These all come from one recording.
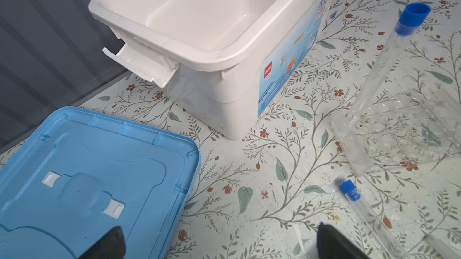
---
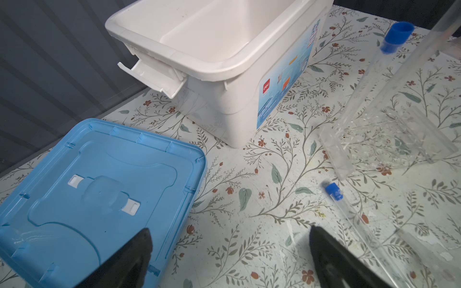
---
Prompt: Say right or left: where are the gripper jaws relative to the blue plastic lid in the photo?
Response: Left.

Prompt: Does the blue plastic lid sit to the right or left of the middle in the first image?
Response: Right.

